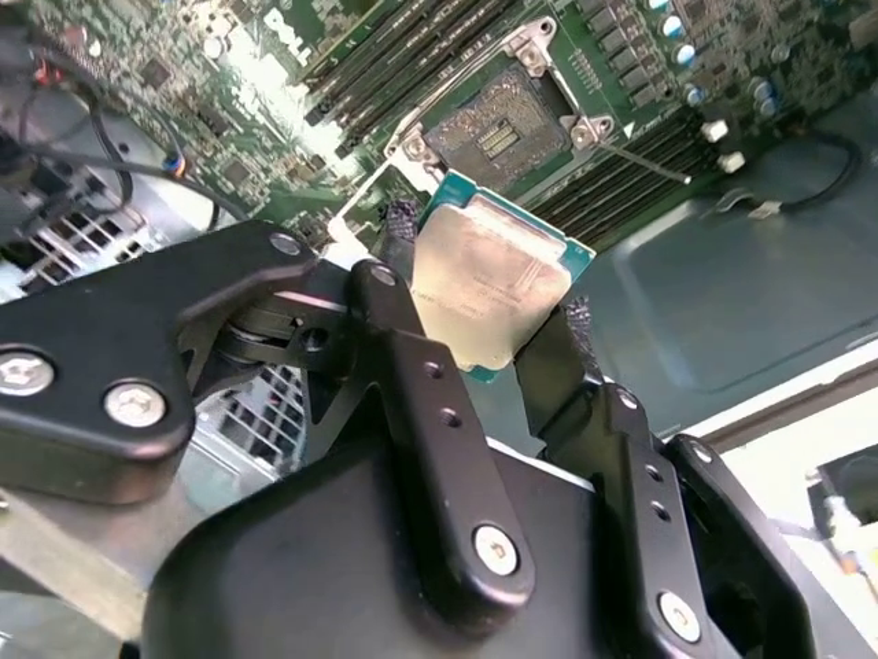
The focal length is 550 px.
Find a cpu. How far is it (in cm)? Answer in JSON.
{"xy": [493, 282], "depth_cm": 14.3}
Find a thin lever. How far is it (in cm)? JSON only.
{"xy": [644, 164], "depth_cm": 28.4}
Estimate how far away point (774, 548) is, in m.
0.09
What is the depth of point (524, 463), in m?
0.09
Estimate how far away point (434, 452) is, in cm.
7.0
